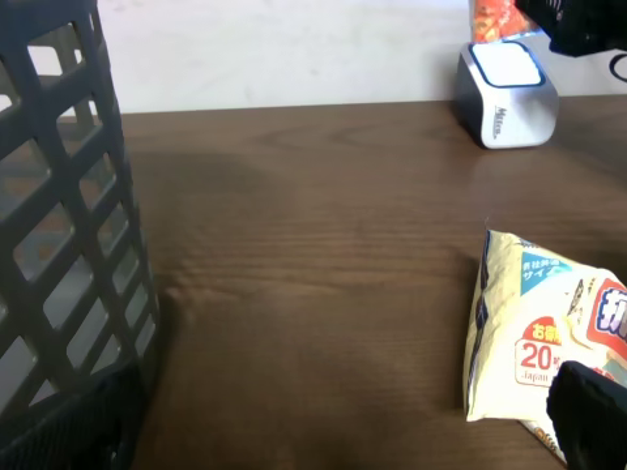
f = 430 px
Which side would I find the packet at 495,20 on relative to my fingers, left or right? Right, judging by the image.
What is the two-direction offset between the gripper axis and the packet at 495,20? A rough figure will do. Move 6in right and 3in up.
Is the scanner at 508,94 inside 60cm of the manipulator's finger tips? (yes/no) yes
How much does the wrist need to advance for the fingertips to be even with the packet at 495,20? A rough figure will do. 15in forward.
